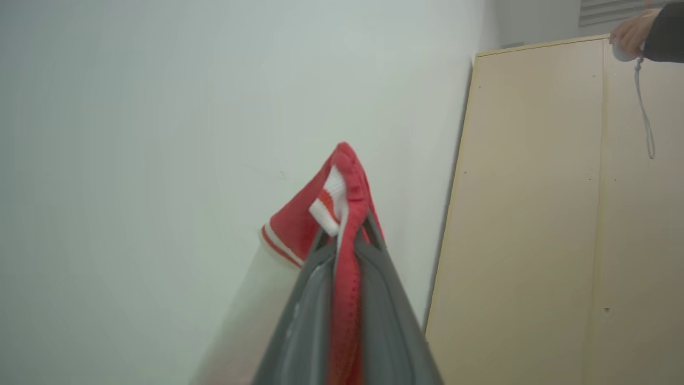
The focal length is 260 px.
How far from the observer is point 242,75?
16.68 inches

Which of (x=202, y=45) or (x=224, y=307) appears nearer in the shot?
(x=202, y=45)

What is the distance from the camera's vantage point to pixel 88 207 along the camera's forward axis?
307mm

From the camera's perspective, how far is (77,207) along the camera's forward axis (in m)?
0.30

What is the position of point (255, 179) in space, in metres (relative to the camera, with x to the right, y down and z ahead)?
(-0.158, -0.045, 0.476)

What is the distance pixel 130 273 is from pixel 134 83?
25.5 cm

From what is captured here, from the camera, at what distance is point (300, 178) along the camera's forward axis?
54.3 cm

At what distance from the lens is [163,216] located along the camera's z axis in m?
0.37

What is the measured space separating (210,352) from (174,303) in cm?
12.2

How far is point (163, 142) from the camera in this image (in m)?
0.36

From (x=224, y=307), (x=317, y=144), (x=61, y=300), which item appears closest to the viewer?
(x=61, y=300)

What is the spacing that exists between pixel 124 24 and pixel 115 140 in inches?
5.55

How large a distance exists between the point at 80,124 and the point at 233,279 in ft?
1.02

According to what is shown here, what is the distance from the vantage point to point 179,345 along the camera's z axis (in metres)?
0.41

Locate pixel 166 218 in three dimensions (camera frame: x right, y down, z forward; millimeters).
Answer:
(-258, 22, 375)

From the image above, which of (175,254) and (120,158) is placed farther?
(175,254)

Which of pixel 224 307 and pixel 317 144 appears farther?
pixel 317 144

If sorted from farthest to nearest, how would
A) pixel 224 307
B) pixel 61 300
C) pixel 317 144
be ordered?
1. pixel 317 144
2. pixel 224 307
3. pixel 61 300

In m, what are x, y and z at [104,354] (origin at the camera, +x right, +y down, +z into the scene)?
(-0.319, 0.202, 0.328)

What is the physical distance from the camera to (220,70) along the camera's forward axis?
0.40 meters

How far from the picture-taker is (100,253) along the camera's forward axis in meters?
0.32

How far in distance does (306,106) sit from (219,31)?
18.8 centimetres

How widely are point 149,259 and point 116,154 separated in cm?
15.0
